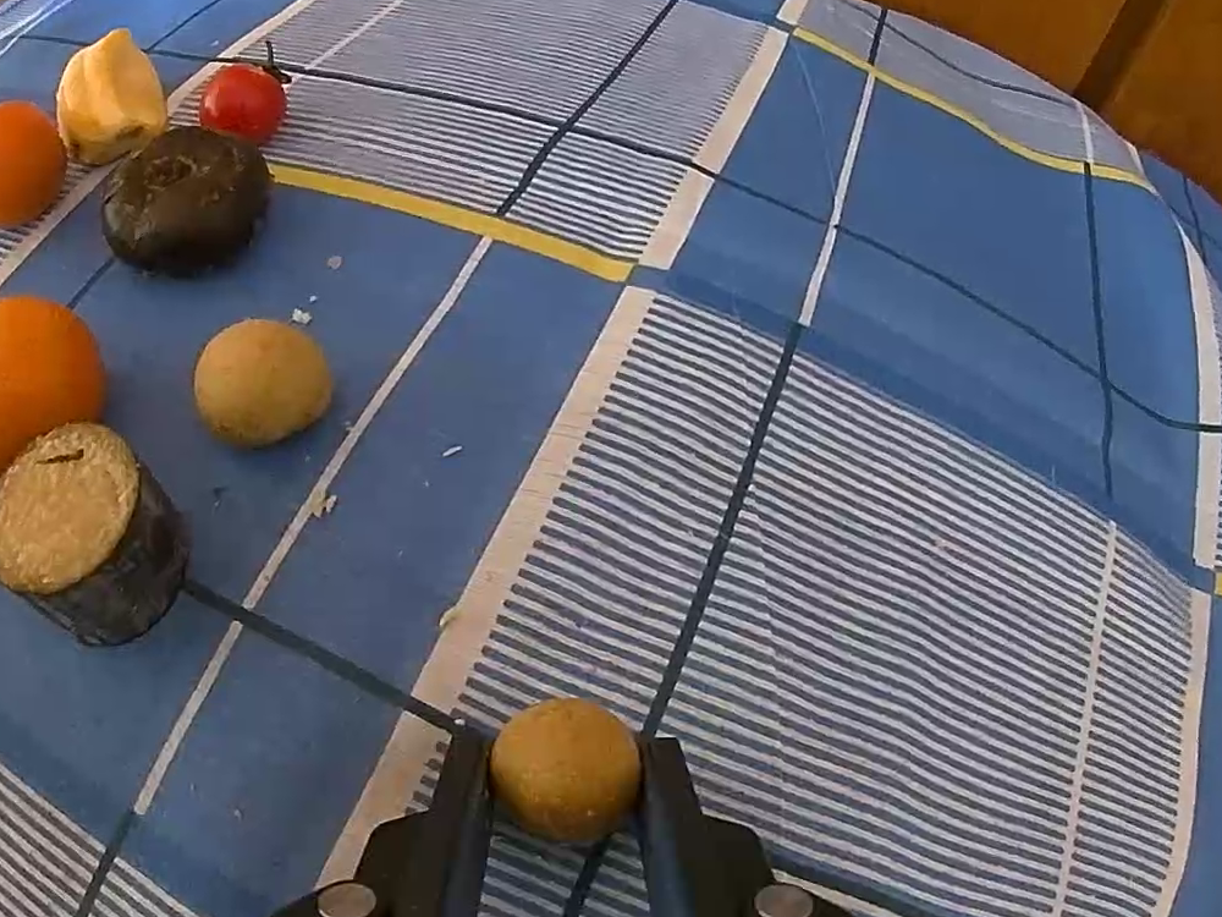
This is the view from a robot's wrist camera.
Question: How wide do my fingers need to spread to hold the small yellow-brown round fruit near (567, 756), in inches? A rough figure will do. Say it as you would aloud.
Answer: one inch

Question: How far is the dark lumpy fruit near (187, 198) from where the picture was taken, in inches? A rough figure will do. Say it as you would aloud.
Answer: six inches

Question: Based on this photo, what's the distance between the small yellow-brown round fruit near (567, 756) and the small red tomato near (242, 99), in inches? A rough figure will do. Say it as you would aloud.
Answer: seven inches

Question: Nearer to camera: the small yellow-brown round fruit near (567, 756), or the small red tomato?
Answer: the small yellow-brown round fruit

